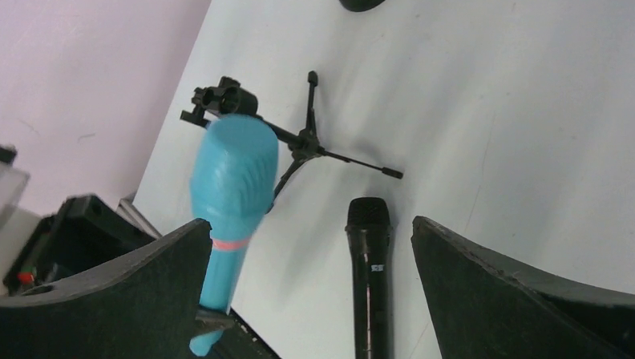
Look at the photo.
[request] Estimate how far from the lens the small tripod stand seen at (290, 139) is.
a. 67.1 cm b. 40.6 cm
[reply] b
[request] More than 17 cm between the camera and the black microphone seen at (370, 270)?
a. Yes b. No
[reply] a
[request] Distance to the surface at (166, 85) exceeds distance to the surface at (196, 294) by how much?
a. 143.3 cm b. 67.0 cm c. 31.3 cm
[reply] b
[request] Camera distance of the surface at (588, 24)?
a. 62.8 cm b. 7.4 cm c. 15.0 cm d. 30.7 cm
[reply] d
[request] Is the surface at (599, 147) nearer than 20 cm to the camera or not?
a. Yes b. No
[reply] b
